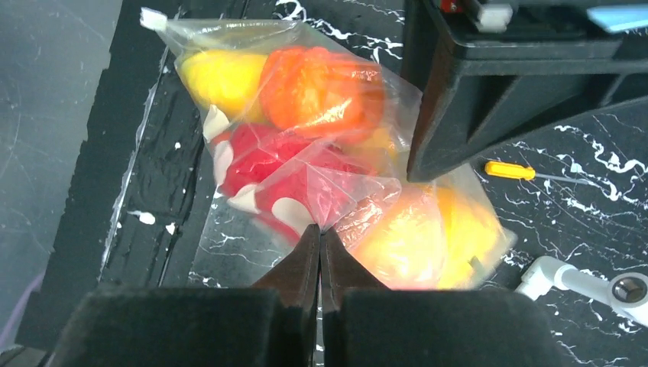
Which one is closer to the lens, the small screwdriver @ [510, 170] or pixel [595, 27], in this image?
pixel [595, 27]
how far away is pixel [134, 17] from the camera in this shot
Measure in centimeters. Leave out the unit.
35
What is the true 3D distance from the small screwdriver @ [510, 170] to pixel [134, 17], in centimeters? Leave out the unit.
48
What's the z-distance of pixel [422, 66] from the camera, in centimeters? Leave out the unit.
18
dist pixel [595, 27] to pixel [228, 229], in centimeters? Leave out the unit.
37
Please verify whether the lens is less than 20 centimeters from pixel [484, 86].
Yes.
